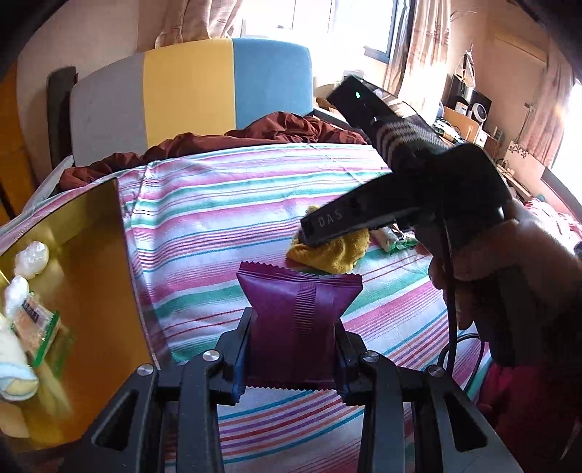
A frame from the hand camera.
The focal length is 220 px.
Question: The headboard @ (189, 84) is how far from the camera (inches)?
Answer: Maybe 24.5 in.

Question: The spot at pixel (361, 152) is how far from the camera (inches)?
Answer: Maybe 18.7 in.

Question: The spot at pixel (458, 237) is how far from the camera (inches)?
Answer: Maybe 3.2 in.

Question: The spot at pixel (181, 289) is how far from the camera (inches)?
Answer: Maybe 6.9 in.

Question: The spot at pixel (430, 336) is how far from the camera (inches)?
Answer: Maybe 6.4 in.

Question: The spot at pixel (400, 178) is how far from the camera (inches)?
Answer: Maybe 3.6 in.

